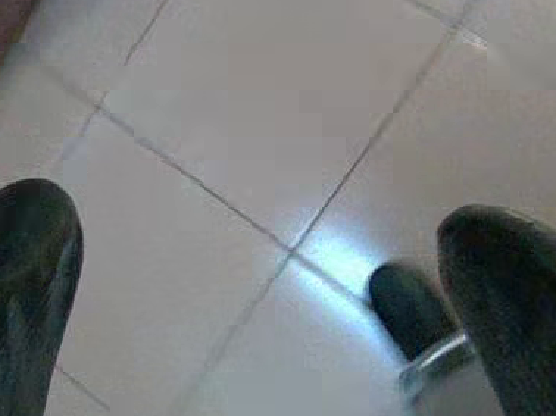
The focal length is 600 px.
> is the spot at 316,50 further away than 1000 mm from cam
no
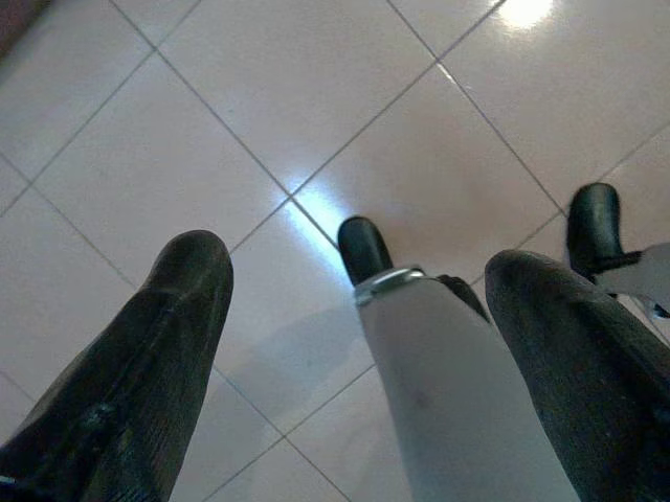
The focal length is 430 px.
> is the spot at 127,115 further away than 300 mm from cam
yes
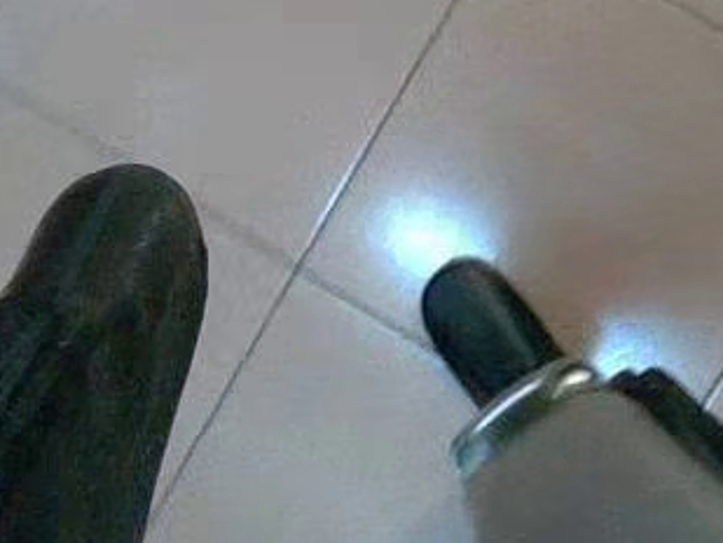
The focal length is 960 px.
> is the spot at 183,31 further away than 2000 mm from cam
no
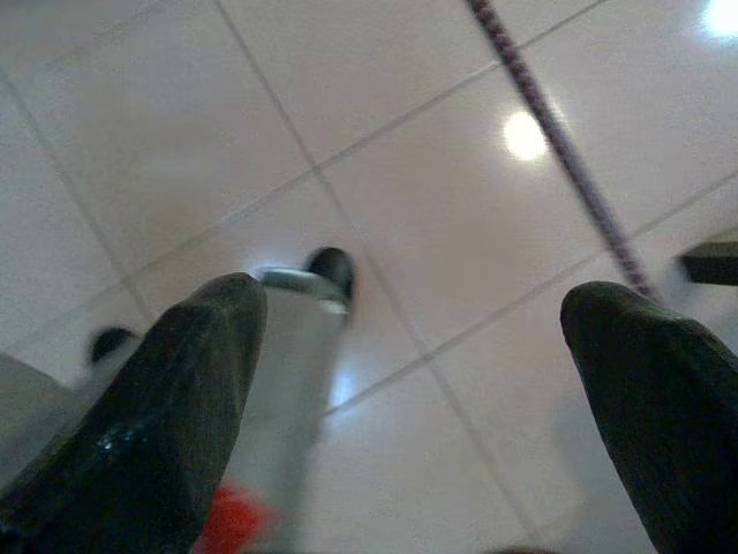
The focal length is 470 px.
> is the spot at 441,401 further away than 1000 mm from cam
no
